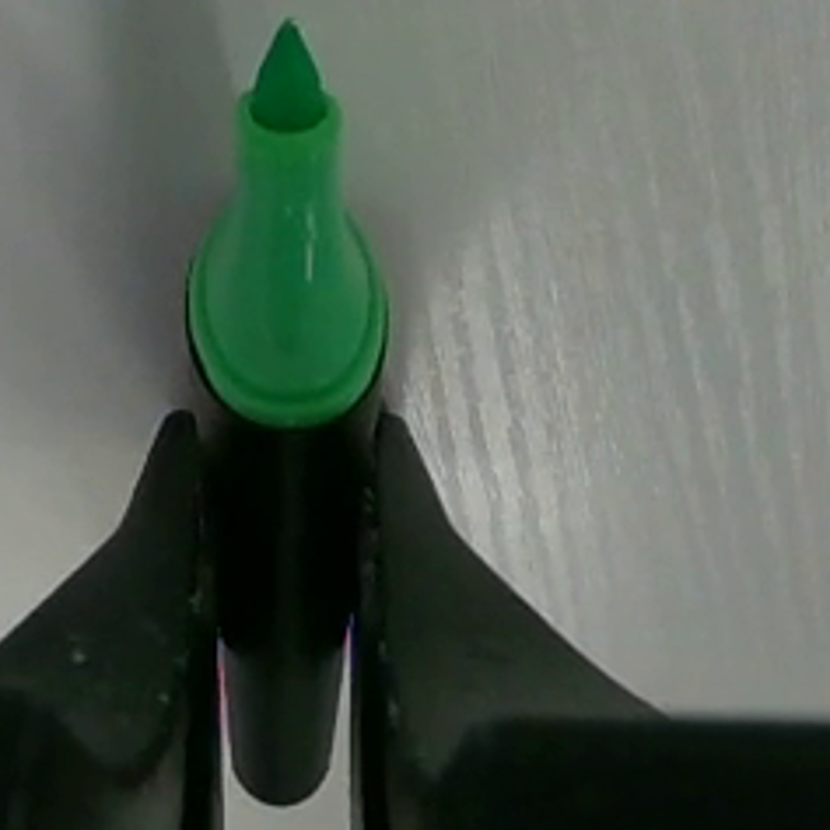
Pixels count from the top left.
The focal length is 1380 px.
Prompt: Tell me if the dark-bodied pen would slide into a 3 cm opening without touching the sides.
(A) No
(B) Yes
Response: (B) Yes

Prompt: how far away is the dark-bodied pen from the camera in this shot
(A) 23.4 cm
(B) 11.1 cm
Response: (B) 11.1 cm

